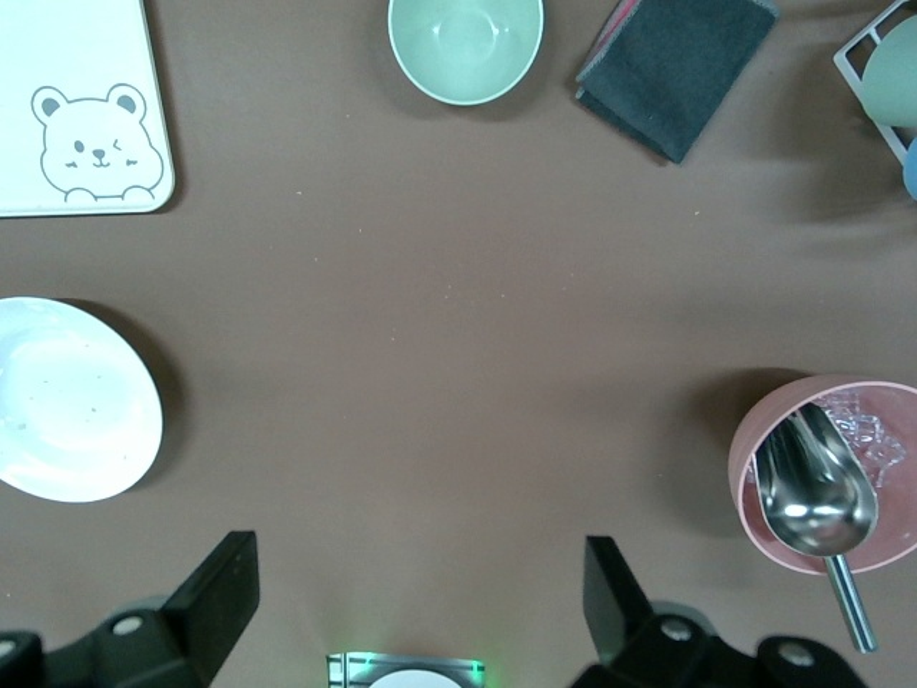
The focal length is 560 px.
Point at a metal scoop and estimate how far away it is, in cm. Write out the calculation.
Pixel: (820, 502)
Opposite edges: (802, 552), (875, 503)
Apparent size = √((875 − 802)² + (552 − 503)²) = 88 px
True size ≈ 8.1 cm
Distance = focal length × true size / apparent size = 560 × 8.1 / 88 = 51.5 cm
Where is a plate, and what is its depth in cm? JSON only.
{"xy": [80, 409], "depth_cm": 58.5}
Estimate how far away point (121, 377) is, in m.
0.570
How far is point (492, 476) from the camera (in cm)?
60.6
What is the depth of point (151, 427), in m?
0.569
